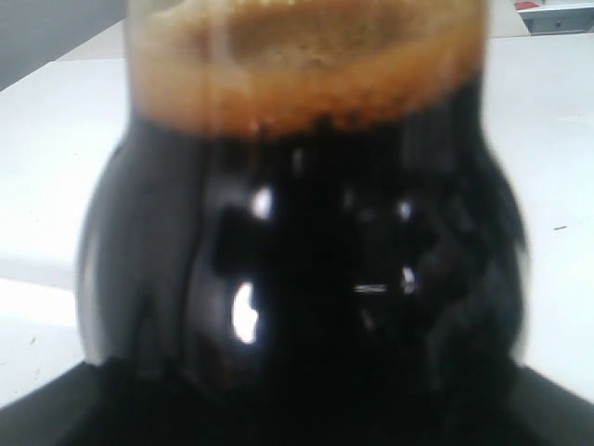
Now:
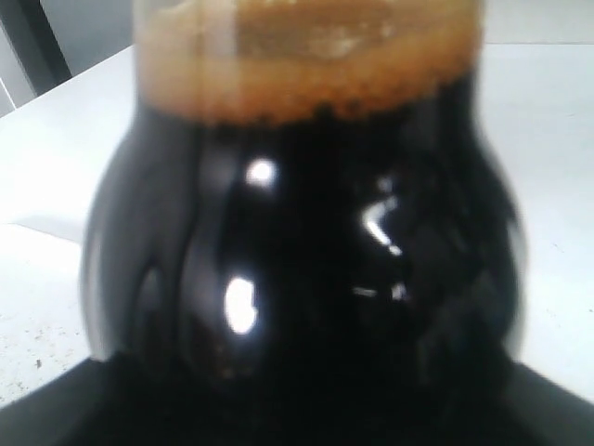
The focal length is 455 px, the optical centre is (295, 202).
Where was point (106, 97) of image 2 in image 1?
[22, 118]
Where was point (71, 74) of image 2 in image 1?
out of view
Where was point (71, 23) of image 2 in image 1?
out of view
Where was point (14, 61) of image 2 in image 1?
out of view
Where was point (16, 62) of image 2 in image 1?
out of view
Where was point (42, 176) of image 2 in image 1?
out of view
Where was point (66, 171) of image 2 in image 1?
out of view
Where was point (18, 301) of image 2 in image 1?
out of view
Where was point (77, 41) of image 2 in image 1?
out of view
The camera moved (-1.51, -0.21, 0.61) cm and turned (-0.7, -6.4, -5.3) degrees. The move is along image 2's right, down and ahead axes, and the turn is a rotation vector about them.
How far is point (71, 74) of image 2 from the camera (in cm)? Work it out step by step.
In image 1: out of view, so can't triangulate
Depth by eye ~ 106.5 cm
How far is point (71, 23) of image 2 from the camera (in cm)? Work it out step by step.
In image 1: out of view, so can't triangulate
Depth by eye ~ 105.2 cm
